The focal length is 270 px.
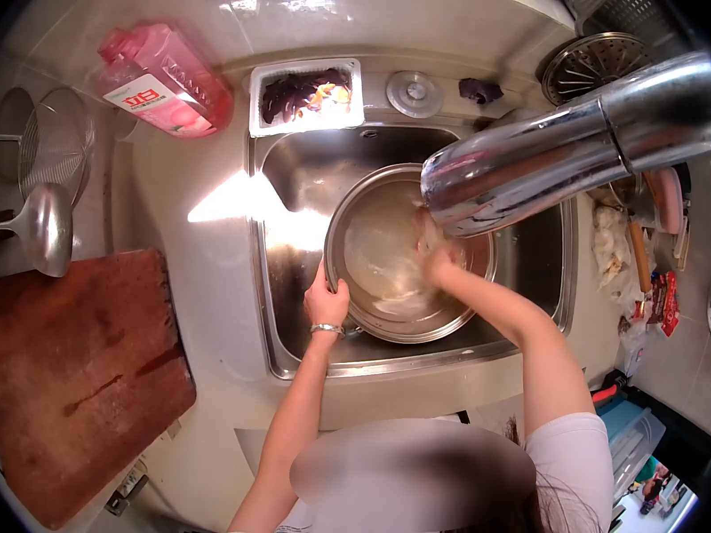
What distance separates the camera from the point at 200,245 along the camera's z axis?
1.172 ft

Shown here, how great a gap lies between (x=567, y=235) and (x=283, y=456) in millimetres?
626

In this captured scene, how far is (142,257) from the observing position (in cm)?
30.1

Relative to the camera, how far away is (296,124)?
31.6 centimetres

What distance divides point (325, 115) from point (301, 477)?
461 millimetres

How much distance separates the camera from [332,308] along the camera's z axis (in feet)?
1.352

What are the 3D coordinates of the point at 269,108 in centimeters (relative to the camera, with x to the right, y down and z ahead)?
(-11.6, -21.4, 31.2)

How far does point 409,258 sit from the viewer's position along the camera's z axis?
59.4 centimetres

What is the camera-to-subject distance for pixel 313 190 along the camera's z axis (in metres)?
0.568

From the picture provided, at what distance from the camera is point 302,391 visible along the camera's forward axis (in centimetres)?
34.5

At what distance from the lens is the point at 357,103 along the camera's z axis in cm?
31.3

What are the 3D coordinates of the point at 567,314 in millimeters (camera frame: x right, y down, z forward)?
(448, 100, 442)

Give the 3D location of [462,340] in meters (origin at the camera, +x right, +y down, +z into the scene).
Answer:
(0.221, 0.153, 0.520)

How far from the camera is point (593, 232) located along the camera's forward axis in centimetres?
40.2
